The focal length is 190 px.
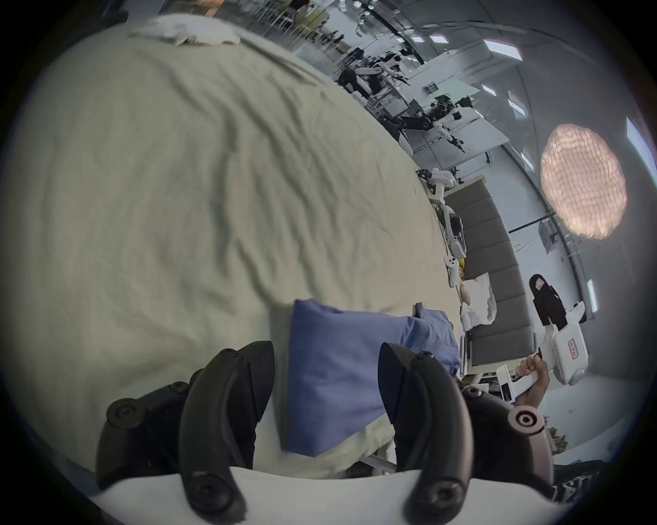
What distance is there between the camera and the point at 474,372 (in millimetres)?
707

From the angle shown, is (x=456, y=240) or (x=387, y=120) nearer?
(x=456, y=240)

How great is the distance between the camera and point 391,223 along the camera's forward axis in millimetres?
385

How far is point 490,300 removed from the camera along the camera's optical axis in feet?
2.431

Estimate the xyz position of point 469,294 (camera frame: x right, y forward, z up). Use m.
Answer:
(0.664, 0.754, -0.149)

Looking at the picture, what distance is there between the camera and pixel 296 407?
0.115m

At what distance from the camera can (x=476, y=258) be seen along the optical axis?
90.1 cm

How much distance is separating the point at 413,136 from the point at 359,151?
3.960 meters

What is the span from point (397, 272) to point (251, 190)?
272 mm

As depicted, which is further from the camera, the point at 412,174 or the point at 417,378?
the point at 412,174

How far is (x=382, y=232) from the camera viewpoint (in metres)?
0.338

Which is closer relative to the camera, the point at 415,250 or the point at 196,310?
the point at 196,310

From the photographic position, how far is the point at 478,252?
0.899 metres

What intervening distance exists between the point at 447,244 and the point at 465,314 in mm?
334

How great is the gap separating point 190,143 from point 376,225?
30.0 centimetres

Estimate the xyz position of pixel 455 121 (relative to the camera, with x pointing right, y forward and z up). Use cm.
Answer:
(230.4, 239.1, 258.2)

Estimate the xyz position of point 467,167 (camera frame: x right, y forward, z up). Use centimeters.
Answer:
(311.9, 327.1, 214.7)

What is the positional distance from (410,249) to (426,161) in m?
3.166

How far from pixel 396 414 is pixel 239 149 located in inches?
10.24

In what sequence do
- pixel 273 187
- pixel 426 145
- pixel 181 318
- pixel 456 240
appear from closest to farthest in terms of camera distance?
1. pixel 181 318
2. pixel 273 187
3. pixel 456 240
4. pixel 426 145

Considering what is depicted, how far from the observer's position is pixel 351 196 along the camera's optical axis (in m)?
0.302

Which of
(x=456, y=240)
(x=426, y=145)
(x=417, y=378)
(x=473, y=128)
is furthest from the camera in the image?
(x=426, y=145)

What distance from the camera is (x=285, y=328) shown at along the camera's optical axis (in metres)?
0.156
